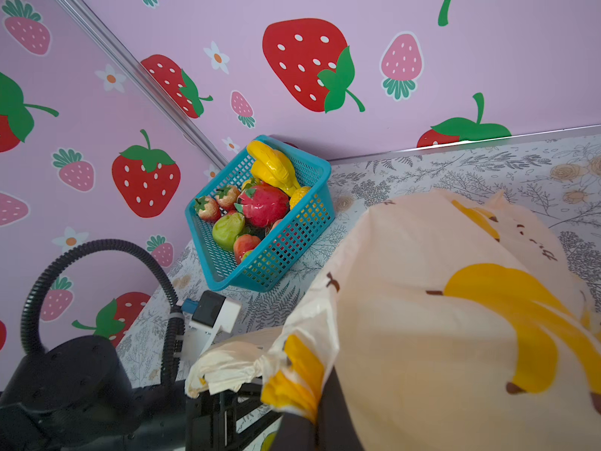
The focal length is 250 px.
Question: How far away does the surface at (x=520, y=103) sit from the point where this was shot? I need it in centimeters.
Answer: 34.9 centimeters

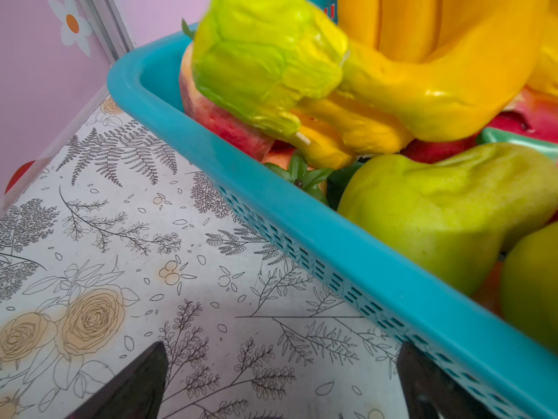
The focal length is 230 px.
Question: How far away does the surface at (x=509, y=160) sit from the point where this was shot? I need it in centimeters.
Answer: 9.6 centimeters

